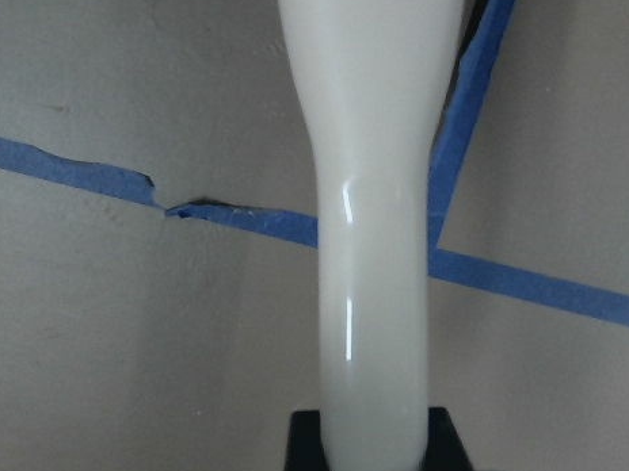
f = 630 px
Prompt: Can you see whether the spot at pixel (248, 240) or the spot at pixel (351, 288) is farther from the camera?
Response: the spot at pixel (248, 240)

Prompt: Judging from the image, how far is the spot at pixel (498, 310) from the spot at pixel (416, 7)?
Response: 11.3 centimetres

Prompt: Where along the depth axis is the spot at pixel (498, 310), counting from the camera?
Response: 19.9 centimetres

